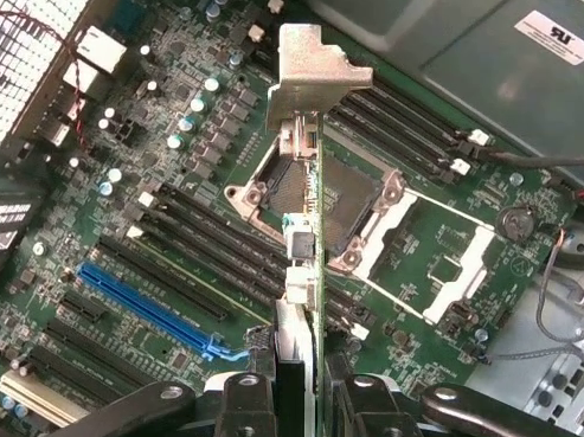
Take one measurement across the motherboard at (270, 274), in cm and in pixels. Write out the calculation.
True size ≈ 29.5 cm
Edge pixels: (47, 158), (467, 376)
Size in the image = sqrt((467 - 47)^2 + (376 - 158)^2) = 473 px
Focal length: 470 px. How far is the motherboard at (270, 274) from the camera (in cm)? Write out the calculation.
Distance = focal length * true size / size in the image = 470 * 29.5 / 473 = 29.3 cm
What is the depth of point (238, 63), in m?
0.278
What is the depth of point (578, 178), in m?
0.283
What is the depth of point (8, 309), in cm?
28.8
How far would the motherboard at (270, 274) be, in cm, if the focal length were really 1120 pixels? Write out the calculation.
Distance = focal length * true size / size in the image = 1120 * 29.5 / 473 = 69.9 cm
